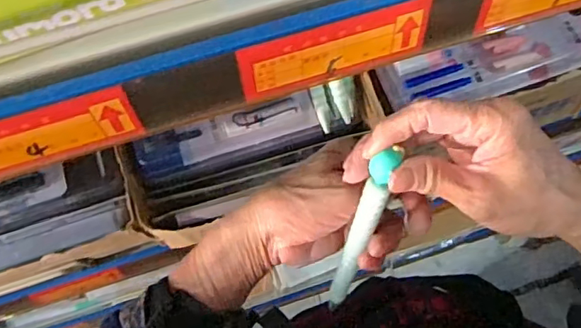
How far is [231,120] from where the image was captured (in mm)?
462

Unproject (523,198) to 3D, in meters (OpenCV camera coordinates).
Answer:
(0.114, 0.017, 0.267)

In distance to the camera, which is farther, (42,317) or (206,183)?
(42,317)

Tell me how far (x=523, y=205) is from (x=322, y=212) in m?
0.108

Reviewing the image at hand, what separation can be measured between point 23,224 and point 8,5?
0.305 meters

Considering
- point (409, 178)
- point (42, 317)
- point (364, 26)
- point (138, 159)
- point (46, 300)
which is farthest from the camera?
point (42, 317)

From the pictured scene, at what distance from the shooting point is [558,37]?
18.66 inches

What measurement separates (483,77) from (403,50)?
228 millimetres

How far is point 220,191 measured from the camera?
47.0 centimetres

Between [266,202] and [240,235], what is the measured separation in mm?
25

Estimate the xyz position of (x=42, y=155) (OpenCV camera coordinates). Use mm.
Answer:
(-110, -4, 246)

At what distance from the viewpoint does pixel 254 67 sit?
0.794 ft

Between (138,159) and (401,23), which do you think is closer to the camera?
(401,23)

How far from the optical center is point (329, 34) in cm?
23.9

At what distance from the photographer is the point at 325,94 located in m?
0.472

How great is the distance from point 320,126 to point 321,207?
0.167 metres

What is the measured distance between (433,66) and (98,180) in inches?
11.79

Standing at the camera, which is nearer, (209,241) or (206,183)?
(209,241)

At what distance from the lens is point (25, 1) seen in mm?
193

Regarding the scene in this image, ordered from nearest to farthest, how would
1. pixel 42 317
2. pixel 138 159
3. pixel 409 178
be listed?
pixel 409 178
pixel 138 159
pixel 42 317

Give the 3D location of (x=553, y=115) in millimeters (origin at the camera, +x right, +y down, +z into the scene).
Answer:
(269, -49, 561)

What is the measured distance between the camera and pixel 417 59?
1.531 feet

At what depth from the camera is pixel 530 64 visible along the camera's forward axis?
0.453 meters
